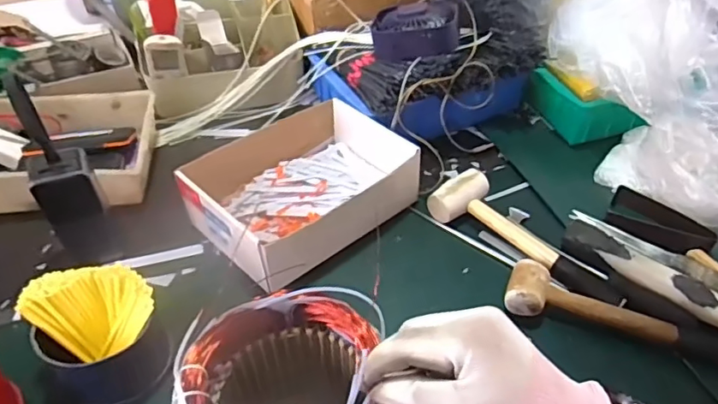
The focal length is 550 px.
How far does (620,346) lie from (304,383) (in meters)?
0.347

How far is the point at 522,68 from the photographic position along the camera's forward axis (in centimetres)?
79.7

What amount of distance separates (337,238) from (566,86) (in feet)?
1.473

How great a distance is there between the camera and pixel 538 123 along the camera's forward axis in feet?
2.848

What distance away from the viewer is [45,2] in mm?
1202

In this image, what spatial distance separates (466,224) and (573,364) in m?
0.216

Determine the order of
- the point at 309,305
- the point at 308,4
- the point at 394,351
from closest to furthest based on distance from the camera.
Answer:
the point at 394,351, the point at 309,305, the point at 308,4

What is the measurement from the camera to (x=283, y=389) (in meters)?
0.434

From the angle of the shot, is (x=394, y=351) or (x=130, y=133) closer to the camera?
(x=394, y=351)

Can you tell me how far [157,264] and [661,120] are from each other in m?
0.670

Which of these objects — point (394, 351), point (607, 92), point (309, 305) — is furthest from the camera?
point (607, 92)

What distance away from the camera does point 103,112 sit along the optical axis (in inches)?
31.78

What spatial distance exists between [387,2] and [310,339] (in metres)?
0.677

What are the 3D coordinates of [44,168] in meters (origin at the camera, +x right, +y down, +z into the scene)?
(-0.308, -0.031, 0.585)

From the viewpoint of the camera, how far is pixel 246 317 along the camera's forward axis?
398 mm

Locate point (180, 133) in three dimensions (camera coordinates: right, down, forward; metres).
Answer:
(-0.255, -0.097, 0.838)

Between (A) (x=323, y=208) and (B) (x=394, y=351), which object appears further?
(A) (x=323, y=208)

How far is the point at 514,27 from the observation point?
0.823 meters

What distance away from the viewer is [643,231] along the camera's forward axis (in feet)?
2.186

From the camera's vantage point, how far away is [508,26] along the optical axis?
0.825 meters

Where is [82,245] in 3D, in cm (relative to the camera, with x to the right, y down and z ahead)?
(-29.4, 4.9, 62.3)

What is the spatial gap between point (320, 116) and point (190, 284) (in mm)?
290

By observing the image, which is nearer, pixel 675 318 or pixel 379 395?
pixel 379 395
